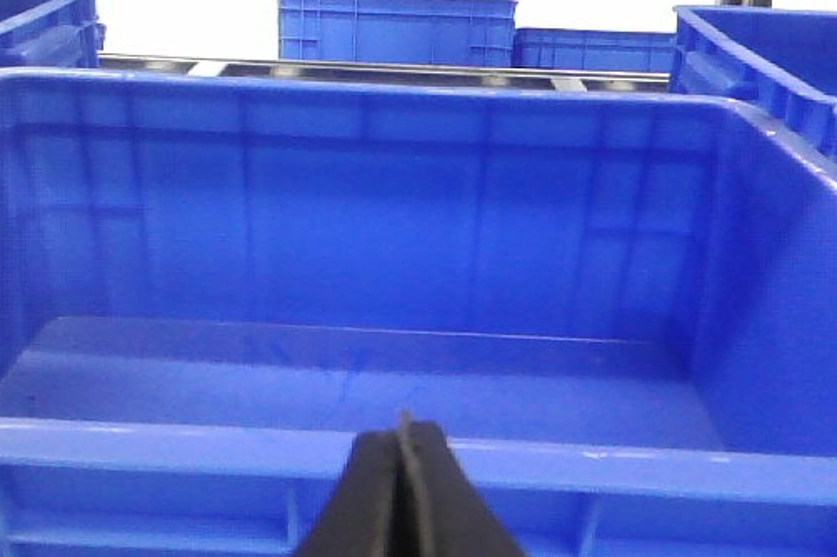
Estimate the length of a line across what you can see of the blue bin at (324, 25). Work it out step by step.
Actual size: about 42.3 cm
Edges: (279, 24), (512, 34)
Size in the image = sqrt((512 - 279)^2 + (34 - 24)^2) = 233 px
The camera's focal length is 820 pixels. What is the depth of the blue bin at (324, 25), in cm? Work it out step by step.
Depth = focal length * actual size / size in the image = 820 * 42.3 / 233 = 148.9 cm
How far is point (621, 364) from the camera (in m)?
0.506
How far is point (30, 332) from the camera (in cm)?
50.2
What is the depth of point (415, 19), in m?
1.485
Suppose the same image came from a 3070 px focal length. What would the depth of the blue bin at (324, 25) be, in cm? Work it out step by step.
Depth = focal length * actual size / size in the image = 3070 * 42.3 / 233 = 557.3 cm
